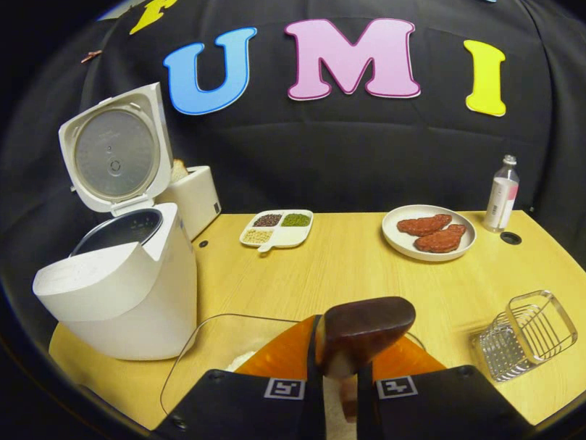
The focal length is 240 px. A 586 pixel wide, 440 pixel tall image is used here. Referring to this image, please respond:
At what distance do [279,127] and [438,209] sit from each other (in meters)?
0.477

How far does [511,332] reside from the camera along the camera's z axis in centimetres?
12.2

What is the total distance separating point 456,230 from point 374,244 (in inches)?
7.29

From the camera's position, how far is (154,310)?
0.667ft

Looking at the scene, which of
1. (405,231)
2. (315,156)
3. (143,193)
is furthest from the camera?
(315,156)

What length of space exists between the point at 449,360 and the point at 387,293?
154 millimetres

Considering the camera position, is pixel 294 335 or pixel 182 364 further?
pixel 182 364

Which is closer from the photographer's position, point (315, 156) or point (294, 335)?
point (294, 335)

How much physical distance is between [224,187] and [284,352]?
2.202 ft

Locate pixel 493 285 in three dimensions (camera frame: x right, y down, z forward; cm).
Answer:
(31.6, 12.8, 25.5)

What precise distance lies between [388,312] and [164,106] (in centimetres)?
82.0

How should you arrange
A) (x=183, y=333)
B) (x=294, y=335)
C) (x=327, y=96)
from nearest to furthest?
(x=294, y=335), (x=183, y=333), (x=327, y=96)

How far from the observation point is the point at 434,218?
1.490ft

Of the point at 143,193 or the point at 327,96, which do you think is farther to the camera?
the point at 327,96

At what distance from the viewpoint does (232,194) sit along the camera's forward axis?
0.712 metres

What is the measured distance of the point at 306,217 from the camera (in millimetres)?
558

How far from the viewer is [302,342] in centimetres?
10.3

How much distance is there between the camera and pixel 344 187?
0.646m

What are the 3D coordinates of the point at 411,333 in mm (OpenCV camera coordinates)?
(143, 169, 236)

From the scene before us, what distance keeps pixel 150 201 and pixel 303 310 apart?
1.143ft

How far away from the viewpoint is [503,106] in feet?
1.318

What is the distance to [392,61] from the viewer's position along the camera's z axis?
0.436 m

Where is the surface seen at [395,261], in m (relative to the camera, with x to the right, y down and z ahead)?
(0.180, 0.085, 0.377)
